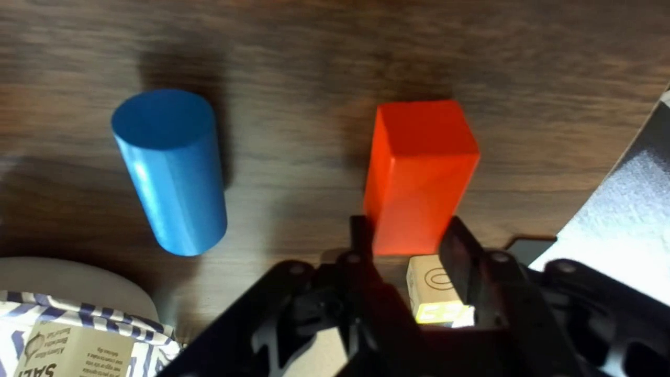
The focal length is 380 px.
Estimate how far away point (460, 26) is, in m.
0.118
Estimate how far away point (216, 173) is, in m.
0.136
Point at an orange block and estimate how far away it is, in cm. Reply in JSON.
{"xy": [424, 157], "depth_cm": 12.1}
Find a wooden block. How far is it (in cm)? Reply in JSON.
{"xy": [438, 308], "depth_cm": 21.5}
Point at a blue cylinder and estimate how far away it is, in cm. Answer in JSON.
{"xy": [164, 122], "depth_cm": 11.8}
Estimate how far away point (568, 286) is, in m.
0.114
